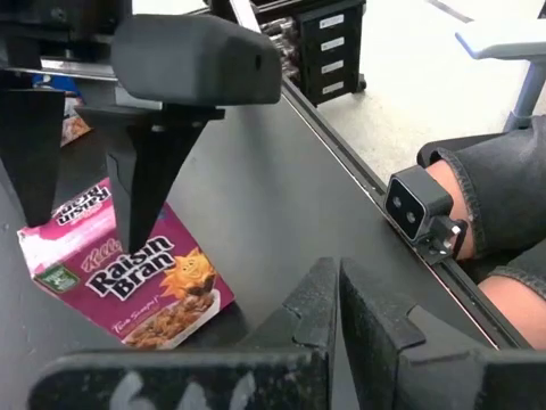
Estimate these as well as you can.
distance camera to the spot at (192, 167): 38.9 cm
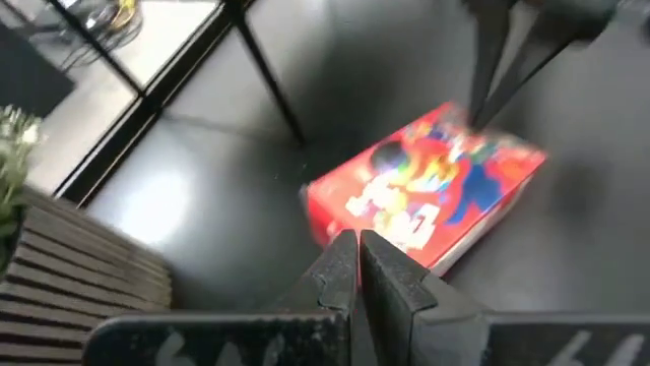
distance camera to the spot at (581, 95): 24.5 cm
